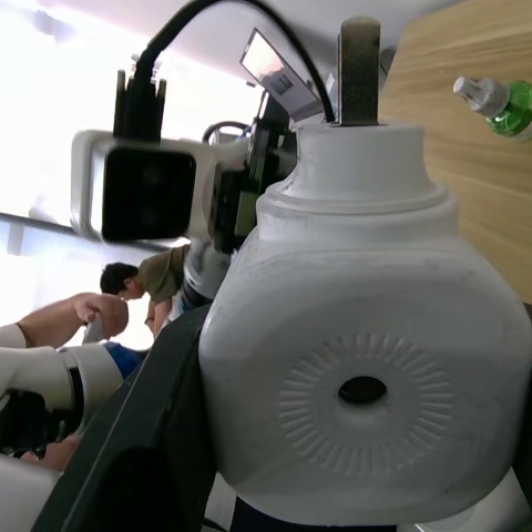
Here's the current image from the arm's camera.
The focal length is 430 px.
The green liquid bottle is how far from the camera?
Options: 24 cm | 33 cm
33 cm
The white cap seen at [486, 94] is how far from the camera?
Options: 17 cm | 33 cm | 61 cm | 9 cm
33 cm
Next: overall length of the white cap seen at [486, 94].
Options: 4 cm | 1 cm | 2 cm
4 cm
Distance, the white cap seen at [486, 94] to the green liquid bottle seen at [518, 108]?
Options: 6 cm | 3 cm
3 cm
